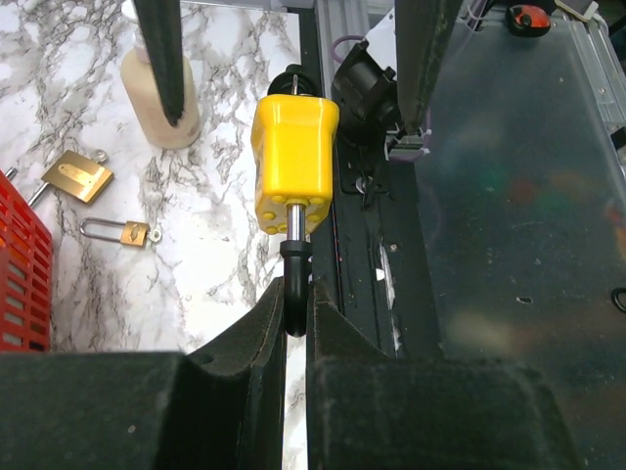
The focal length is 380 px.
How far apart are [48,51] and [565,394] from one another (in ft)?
2.792

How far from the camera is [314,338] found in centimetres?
8.9

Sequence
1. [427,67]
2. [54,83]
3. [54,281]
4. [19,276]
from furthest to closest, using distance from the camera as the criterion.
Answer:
[54,83] > [54,281] > [19,276] > [427,67]

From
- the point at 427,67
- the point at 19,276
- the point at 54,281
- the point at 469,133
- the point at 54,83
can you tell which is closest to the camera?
the point at 427,67

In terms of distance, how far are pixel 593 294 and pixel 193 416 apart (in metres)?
0.658

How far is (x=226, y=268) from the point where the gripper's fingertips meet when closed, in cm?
34.4

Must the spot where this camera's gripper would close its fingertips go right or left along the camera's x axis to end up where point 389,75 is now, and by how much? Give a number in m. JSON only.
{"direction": "right", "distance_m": 0.089}

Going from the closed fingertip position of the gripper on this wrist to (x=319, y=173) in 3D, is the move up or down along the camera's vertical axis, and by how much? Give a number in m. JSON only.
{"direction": "up", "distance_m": 0.040}

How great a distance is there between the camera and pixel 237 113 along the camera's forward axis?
560 millimetres

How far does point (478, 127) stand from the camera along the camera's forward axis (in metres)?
0.625

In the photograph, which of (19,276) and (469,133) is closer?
(19,276)

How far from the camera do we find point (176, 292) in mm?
457

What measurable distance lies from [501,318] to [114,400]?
0.557 meters

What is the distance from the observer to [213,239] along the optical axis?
1.599 ft

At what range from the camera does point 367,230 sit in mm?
526

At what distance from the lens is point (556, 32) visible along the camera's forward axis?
0.745 meters

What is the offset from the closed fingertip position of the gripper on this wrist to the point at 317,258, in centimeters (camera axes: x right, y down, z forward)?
(0.9, 0.7, 35.5)

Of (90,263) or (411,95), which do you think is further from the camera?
(90,263)

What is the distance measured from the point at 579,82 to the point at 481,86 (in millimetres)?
209

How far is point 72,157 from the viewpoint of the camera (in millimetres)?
479

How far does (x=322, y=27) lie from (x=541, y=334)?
0.585 meters

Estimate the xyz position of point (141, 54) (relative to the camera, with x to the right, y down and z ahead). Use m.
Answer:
(-0.182, -0.193, 0.395)

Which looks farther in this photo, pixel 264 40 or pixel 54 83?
pixel 264 40

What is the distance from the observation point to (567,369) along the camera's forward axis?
50.0 cm

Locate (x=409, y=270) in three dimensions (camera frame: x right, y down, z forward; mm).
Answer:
(126, 42, 514)

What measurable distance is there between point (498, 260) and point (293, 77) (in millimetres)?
484

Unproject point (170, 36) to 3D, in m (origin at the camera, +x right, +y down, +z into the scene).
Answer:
(-0.046, -0.064, 0.120)
